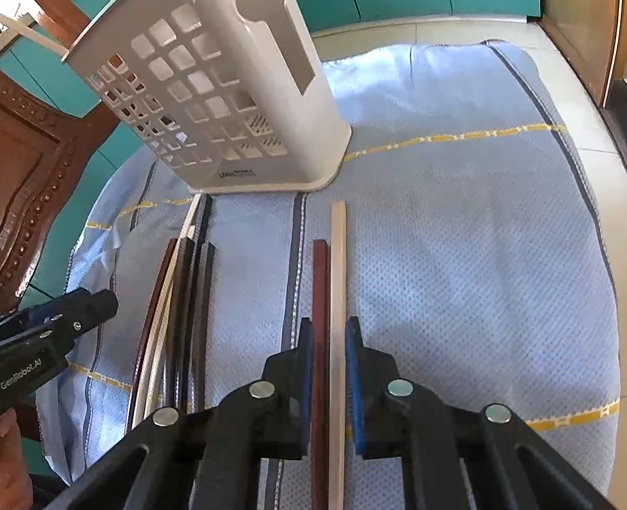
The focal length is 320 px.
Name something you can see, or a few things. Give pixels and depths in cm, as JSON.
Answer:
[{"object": "white caddy", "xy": [233, 83], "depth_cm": 13.5}, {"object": "cream chopstick", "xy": [337, 274], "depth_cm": 16.0}, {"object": "blue cloth", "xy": [465, 274], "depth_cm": 13.4}]

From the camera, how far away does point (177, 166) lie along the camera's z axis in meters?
0.225

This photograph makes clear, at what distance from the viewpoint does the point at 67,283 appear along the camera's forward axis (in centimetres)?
24.7

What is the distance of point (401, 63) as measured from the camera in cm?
22.6

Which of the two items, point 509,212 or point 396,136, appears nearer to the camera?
point 509,212

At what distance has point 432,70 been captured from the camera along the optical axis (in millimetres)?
209

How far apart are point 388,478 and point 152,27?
224 millimetres

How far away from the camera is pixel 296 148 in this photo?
17.2 centimetres

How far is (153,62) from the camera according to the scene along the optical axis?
5.07 inches

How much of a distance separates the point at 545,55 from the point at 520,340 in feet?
4.210

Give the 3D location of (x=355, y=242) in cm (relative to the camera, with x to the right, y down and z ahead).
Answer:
(2.2, -0.7, 16.6)

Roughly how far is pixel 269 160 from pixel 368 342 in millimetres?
119

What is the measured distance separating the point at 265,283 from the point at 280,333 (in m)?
0.033

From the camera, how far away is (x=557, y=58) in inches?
29.46

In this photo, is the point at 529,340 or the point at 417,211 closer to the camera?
the point at 529,340

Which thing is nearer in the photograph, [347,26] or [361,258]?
[361,258]

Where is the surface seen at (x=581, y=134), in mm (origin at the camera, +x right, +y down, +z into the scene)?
(727, -327, 593)

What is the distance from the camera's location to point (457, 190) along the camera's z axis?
0.155 meters
